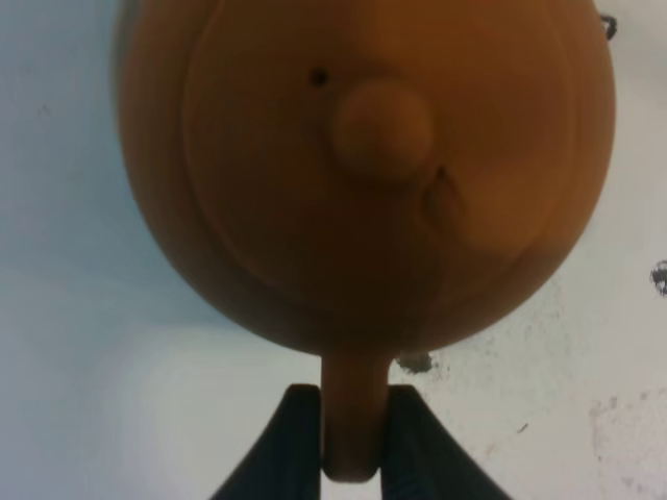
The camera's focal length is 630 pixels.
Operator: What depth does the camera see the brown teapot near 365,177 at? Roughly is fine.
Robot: The distance between the lens and the brown teapot near 365,177 is 10 cm.
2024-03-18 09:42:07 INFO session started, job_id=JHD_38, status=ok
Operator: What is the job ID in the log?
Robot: JHD_38
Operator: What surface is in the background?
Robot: It is a pale, whitish surface with dark marks and specks.
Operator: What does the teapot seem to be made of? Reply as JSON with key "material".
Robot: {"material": "ceramic or clay"}
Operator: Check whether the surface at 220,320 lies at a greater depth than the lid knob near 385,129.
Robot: yes
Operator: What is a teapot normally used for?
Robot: It is normally used for brewing and pouring tea.
